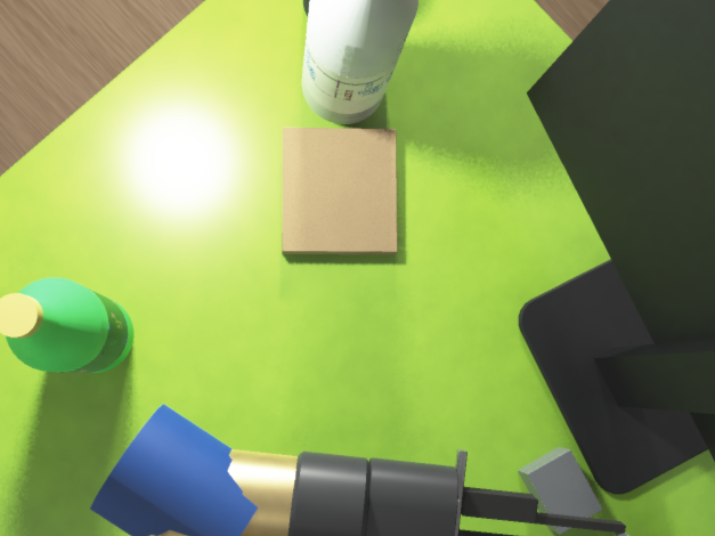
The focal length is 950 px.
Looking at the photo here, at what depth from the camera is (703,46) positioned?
1.964 feet

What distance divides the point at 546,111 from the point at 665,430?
0.359 m

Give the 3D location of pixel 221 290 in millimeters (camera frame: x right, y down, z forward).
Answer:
(-138, 23, 966)

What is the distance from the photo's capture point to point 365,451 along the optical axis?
961 mm

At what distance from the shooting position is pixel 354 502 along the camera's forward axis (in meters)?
0.581

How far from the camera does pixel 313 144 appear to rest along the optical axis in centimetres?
96.8

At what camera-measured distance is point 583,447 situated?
3.185 ft

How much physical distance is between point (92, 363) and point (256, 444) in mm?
208

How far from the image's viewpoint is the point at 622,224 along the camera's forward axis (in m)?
0.833

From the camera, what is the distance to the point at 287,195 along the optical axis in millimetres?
959

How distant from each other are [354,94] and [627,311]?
14.44 inches

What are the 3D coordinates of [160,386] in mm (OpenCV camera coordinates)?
(-197, 118, 950)

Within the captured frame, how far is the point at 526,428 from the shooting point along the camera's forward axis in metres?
0.978

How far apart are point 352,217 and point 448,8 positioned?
0.256m

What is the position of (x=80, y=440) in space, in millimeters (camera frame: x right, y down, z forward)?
(-273, 170, 937)

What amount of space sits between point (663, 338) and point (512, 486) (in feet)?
0.742

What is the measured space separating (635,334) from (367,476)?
0.490m

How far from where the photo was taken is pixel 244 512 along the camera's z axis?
57.8 cm
